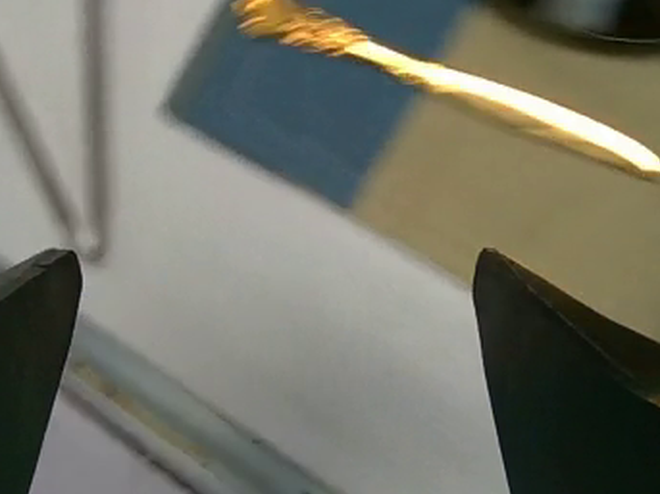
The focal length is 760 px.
<question>Can you tell how far the spot at pixel (505,206) is from the camera? Answer in cm.</question>
<answer>37.8</answer>
<question>I need to know which is nearer the camera, the spot at pixel (453,435) or the spot at pixel (56,310).</question>
<answer>spot at pixel (56,310)</answer>
<question>Who is nearer to the camera, the spot at pixel (503,0) or the spot at pixel (220,235)?</question>
<answer>spot at pixel (503,0)</answer>
<question>Range to the spot at pixel (291,233)? Answer in cm.</question>
<answer>39.7</answer>
